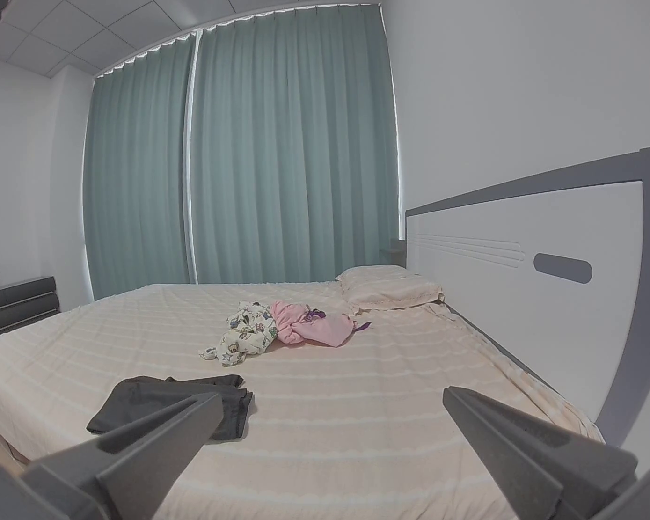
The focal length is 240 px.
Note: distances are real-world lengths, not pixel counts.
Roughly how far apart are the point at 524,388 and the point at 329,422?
16.45 inches

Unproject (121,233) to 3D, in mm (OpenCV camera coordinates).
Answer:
(-2078, -295, 2038)

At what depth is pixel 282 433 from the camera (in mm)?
361

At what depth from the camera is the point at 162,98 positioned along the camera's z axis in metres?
1.857

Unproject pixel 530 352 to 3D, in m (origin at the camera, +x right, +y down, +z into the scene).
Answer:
(0.462, 0.200, 0.417)

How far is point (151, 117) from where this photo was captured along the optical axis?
6.180 feet

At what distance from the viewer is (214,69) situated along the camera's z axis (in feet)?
5.930

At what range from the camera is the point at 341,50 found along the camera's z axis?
5.675ft

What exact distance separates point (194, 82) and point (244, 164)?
1034 millimetres

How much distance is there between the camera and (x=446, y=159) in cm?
91.4

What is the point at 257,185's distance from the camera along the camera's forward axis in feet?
6.292

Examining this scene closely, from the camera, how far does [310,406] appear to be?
0.435 meters

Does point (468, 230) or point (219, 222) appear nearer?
point (468, 230)

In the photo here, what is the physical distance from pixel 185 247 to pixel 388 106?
6.917 feet

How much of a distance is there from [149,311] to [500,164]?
4.977 feet

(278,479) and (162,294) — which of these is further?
(162,294)

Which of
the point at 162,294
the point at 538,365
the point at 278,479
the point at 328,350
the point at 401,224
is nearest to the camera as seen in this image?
the point at 278,479

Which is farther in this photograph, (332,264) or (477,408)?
(332,264)

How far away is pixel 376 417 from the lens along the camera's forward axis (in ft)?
1.289

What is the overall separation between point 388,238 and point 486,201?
130.8 cm

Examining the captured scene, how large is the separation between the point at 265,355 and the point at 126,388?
14.52 inches

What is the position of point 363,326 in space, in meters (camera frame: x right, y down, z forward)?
(0.134, 0.228, 0.809)

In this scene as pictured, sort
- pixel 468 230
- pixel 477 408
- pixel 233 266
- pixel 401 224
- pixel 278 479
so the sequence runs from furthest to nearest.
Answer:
pixel 233 266, pixel 401 224, pixel 468 230, pixel 278 479, pixel 477 408
